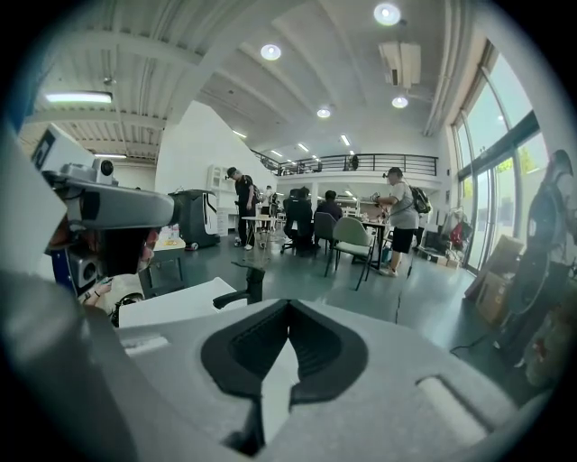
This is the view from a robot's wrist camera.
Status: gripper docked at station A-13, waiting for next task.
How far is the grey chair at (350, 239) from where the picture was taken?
138 cm
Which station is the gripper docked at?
The gripper is docked at station A-13.
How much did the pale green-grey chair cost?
The photo can't tell me that.
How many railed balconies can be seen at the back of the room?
Just one.
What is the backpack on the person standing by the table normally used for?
It is normally used for carrying belongings on a person's back.
